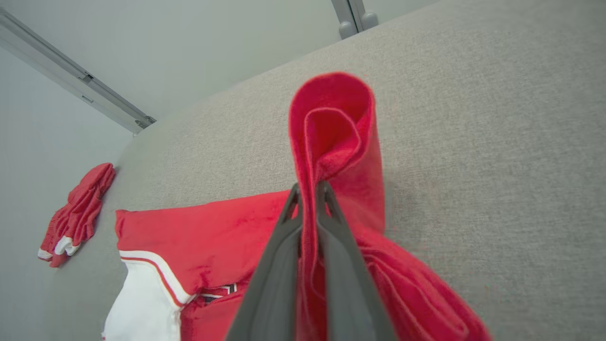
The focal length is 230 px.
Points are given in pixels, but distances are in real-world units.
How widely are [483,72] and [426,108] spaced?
0.197ft

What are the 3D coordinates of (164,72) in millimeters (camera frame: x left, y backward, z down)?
(522, -875, -369)

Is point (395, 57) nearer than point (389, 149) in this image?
No

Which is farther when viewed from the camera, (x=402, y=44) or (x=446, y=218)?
(x=402, y=44)

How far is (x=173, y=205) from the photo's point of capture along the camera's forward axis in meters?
0.33

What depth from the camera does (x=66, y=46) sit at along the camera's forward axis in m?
0.81

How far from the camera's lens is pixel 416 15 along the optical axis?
0.31 metres

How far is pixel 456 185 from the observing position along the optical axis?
17.3cm

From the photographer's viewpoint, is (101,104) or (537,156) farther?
(101,104)

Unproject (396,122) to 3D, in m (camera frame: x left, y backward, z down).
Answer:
(-0.090, -0.223, -0.045)

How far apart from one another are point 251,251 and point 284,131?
0.15 metres

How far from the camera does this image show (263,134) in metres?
0.31

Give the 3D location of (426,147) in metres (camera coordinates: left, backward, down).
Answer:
(-0.105, -0.197, -0.019)

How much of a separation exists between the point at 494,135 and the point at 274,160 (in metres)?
0.21

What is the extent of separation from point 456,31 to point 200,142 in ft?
1.26

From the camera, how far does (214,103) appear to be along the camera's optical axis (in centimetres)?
46.7

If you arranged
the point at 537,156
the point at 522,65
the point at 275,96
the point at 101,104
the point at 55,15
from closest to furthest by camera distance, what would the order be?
1. the point at 537,156
2. the point at 522,65
3. the point at 275,96
4. the point at 55,15
5. the point at 101,104

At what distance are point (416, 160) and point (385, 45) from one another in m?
0.19

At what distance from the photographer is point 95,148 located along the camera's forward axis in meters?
0.87

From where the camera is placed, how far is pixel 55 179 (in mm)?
748

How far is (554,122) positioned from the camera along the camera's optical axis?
0.16m

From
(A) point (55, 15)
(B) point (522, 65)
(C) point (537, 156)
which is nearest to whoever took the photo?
(C) point (537, 156)

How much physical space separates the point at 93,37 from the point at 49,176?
0.50m
